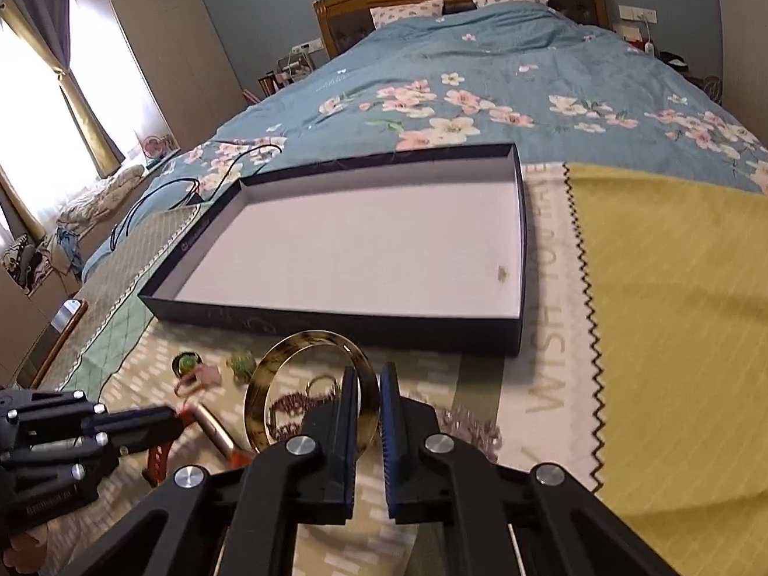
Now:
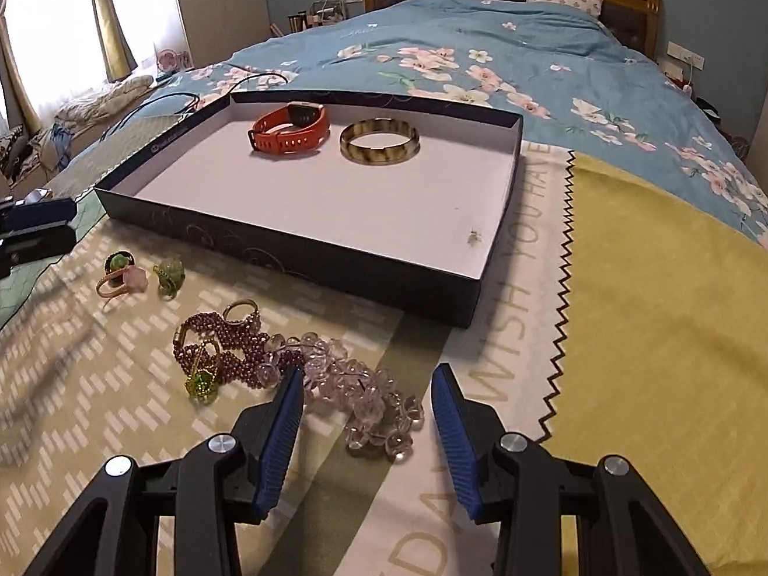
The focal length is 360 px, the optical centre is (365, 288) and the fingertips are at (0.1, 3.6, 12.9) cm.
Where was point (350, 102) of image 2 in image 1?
[357, 166]
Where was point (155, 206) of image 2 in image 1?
[210, 307]
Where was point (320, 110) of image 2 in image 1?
[333, 181]
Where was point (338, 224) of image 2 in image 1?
[384, 291]
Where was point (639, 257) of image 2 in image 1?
[647, 245]
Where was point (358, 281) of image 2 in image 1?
[417, 339]
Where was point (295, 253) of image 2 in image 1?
[355, 328]
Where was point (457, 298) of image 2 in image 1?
[503, 334]
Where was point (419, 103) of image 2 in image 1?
[421, 154]
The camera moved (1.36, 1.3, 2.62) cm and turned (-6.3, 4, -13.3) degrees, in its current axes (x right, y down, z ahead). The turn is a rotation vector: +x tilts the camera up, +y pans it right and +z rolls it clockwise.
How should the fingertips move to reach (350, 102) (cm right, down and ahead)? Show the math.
Match in image 1: (357, 166)
Lens distortion: too large to triangulate
Estimated depth: about 28.7 cm
Right of the camera: about -1.3 cm
Down from the camera: about -16.4 cm
Offset = (right, down, depth) - fingertips = (-1.3, -16.4, 28.7) - (0.1, 3.6, 12.9) = (-1.4, -20.0, 15.8) cm
Would closing now pinch that exact spot? no
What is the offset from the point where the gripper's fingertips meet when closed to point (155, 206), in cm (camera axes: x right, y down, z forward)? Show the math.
Match in image 1: (210, 307)
Lens distortion: too large to triangulate
Estimated depth: about 19.2 cm
Right of the camera: about -13.1 cm
Down from the camera: about -5.1 cm
Offset = (right, down, depth) - fingertips = (-13.1, -5.1, 19.2) - (0.1, 3.6, 12.9) = (-13.2, -8.7, 6.3) cm
Would closing now pinch that exact spot? no
